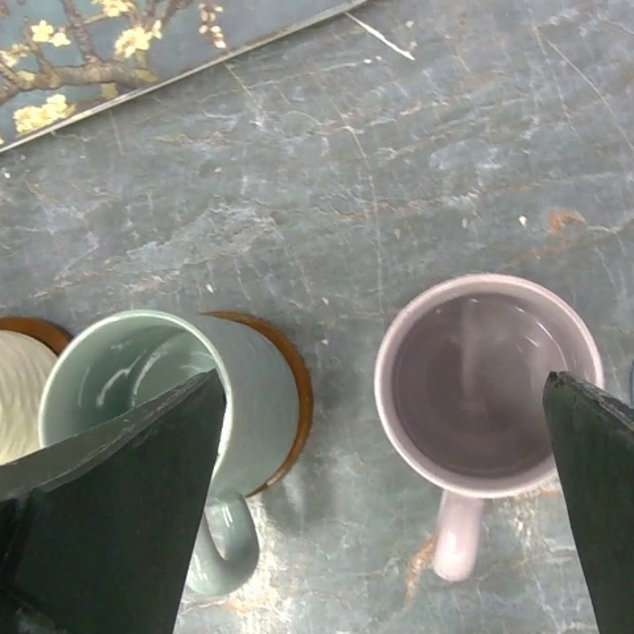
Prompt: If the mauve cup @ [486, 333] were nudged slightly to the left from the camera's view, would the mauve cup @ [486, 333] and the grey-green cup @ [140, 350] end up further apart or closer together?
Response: Closer together

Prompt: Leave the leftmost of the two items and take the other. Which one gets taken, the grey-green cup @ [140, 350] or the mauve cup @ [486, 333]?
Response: The mauve cup

